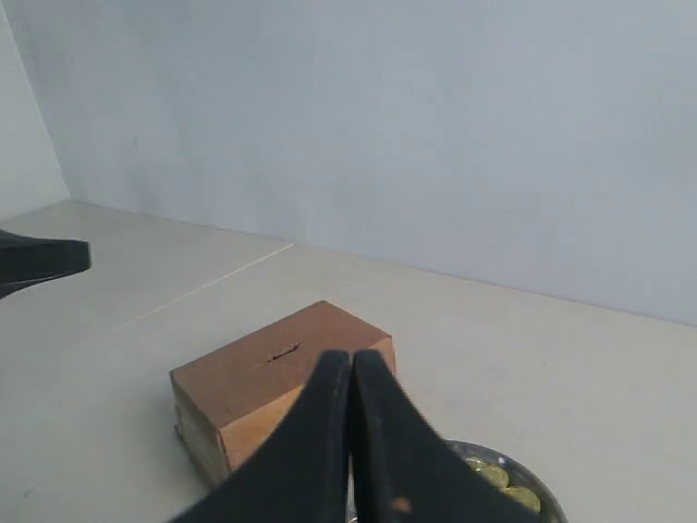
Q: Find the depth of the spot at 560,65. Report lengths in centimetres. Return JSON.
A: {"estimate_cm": 62.9}
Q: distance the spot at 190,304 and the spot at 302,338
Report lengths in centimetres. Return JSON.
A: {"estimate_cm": 44.4}
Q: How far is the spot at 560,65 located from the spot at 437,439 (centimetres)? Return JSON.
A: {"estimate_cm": 63.9}
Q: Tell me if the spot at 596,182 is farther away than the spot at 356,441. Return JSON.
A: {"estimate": true}
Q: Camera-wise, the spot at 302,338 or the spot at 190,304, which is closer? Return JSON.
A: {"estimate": "spot at 302,338"}
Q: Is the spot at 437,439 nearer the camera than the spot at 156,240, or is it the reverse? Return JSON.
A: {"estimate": "spot at 437,439"}
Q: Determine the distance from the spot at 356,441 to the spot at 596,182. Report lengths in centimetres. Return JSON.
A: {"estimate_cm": 64.4}
